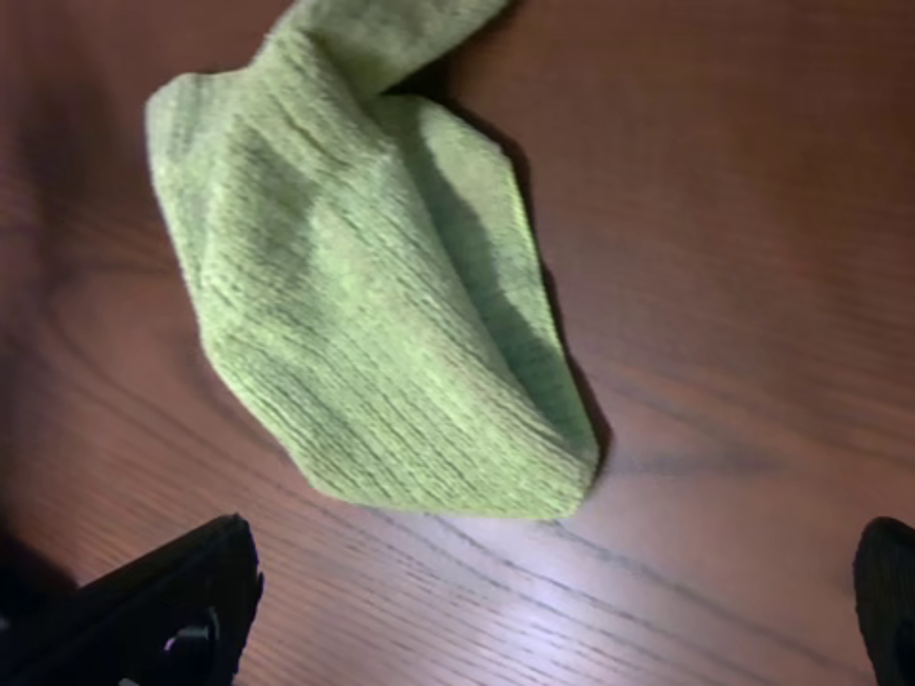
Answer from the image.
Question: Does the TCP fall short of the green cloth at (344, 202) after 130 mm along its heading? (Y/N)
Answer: Y

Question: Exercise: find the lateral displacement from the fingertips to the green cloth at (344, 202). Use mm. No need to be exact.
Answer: Laterally, the green cloth at (344, 202) lies away from the gripper tips by 82 mm left.

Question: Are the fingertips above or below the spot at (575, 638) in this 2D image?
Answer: In the 2D image, the fingertips are above the spot at (575, 638).

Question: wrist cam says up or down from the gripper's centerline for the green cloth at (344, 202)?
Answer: The gripper, to aim squarely at the green cloth at (344, 202), must move in the image up.

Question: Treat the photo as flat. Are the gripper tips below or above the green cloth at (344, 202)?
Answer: In the photo, the gripper tips are below the green cloth at (344, 202).

